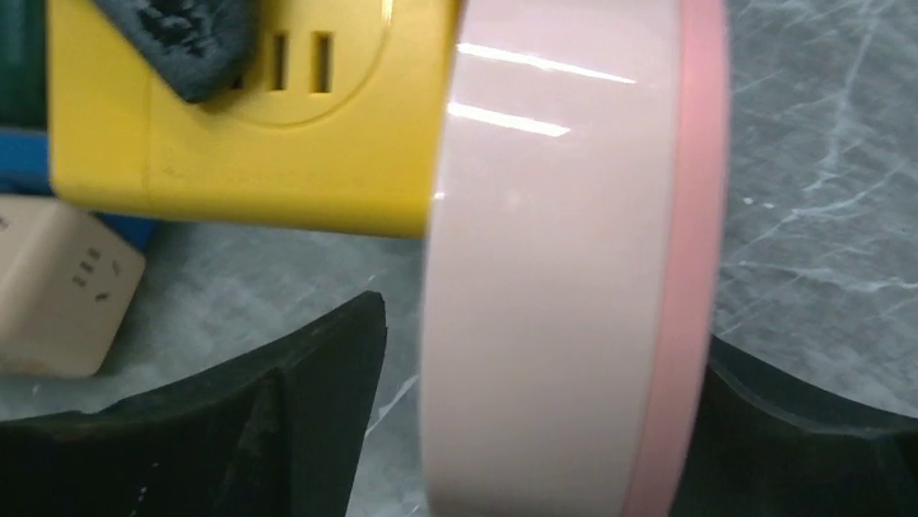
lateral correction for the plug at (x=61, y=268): Left
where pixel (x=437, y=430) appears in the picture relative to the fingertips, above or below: Below
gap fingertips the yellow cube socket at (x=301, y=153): 0.084 metres
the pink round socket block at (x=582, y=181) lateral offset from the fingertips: Right by 0.012 metres
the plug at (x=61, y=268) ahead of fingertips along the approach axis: 0.044 metres
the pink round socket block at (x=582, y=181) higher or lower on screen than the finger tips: Higher
